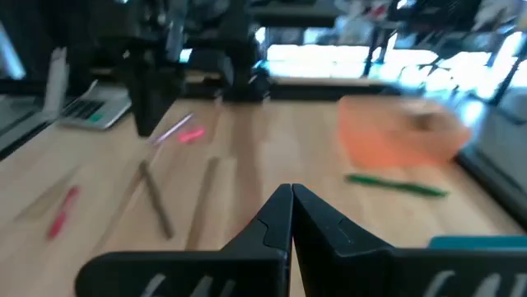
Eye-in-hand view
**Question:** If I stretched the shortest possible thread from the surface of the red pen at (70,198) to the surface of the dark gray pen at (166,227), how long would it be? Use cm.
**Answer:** Approximately 7.7 centimetres.

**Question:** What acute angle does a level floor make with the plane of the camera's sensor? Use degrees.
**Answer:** Approximately 55 deg.

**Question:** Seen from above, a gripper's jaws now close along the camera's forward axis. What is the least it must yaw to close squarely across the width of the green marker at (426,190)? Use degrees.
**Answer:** Approximately 11 deg.

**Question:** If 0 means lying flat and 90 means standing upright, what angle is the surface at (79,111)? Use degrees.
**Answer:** Approximately 10 deg.

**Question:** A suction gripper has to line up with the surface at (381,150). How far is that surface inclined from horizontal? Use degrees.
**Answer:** Approximately 86 deg.

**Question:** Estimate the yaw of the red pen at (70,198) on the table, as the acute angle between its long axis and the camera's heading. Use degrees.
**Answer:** Approximately 14 deg.

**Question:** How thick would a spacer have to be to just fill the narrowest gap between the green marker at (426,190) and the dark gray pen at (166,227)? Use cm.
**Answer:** Approximately 24.8 centimetres.

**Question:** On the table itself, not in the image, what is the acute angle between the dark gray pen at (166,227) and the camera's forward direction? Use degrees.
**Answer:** Approximately 32 deg.

